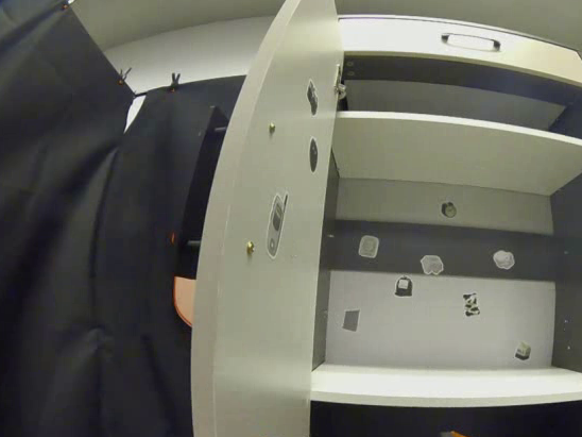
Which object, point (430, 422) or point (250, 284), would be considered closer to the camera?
point (250, 284)

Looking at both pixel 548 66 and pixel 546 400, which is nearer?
pixel 546 400

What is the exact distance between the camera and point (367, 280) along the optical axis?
2.244ft

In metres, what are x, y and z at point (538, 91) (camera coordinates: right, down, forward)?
(0.472, -0.333, 0.518)

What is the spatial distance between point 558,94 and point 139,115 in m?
1.202

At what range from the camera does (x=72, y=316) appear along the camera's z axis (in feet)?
2.371

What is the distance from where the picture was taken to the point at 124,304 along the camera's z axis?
2.765 ft

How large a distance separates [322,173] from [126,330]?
0.745 meters

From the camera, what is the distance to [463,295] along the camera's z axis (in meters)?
0.623

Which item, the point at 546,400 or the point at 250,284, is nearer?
the point at 250,284

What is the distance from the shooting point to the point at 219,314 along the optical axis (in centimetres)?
16.9

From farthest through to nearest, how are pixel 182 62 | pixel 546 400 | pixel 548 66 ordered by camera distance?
pixel 182 62 → pixel 548 66 → pixel 546 400

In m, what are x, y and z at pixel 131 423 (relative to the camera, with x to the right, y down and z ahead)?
(-0.498, 0.606, 0.723)

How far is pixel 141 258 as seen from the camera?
2.992 feet

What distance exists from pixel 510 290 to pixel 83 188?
3.661 feet

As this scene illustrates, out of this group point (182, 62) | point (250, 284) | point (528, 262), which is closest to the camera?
point (250, 284)

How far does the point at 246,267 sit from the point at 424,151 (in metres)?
0.516

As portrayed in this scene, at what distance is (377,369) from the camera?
1.770ft

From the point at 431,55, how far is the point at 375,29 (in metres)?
0.145

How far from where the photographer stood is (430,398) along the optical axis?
1.087ft

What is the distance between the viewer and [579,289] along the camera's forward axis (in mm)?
464

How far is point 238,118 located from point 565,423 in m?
0.749

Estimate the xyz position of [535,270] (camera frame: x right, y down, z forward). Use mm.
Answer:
(532, 107, 596)
